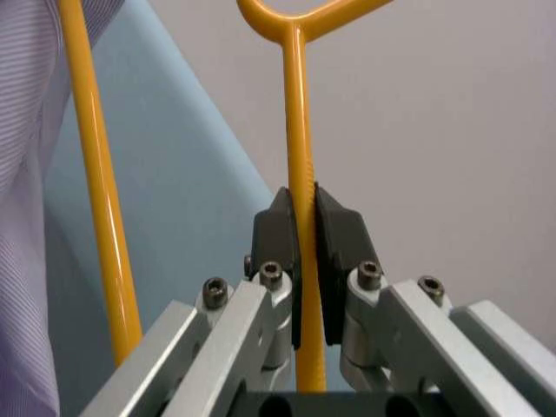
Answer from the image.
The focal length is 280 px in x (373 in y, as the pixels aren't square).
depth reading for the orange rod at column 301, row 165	5.2 in
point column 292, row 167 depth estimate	5.2 in
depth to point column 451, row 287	23.2 in
